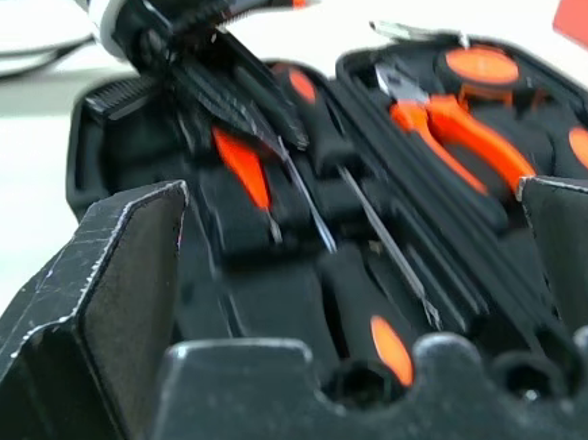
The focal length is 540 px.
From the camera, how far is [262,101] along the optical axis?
264 mm

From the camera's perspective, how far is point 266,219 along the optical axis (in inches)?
9.14

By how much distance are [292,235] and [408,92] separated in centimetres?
13.4

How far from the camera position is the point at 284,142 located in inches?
10.38

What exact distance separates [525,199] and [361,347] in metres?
0.103

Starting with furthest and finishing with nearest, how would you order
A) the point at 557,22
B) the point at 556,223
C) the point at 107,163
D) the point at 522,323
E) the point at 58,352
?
the point at 557,22 > the point at 107,163 > the point at 522,323 > the point at 556,223 > the point at 58,352

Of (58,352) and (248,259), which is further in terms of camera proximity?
(248,259)

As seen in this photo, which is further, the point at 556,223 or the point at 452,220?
the point at 452,220

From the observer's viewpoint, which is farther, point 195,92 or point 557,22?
point 557,22

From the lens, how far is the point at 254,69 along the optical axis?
0.886ft

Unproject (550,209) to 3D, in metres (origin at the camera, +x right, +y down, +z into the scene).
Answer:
(0.044, -0.002, 0.089)

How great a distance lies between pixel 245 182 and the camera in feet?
0.796

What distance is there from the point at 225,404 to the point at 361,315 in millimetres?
158

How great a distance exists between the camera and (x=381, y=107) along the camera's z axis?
0.298 metres

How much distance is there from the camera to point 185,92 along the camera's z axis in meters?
0.262

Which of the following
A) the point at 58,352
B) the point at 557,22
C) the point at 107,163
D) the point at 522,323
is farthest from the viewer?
the point at 557,22

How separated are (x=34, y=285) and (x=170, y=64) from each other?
212 millimetres

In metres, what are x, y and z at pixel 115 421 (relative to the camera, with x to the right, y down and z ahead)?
(-0.022, 0.024, 0.067)

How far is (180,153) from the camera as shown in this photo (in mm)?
265

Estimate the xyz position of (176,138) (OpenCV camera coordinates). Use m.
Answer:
(-0.059, -0.042, 0.269)

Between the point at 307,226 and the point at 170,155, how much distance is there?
8.1cm

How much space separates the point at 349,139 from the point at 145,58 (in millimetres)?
111

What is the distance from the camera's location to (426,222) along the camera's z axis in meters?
0.234
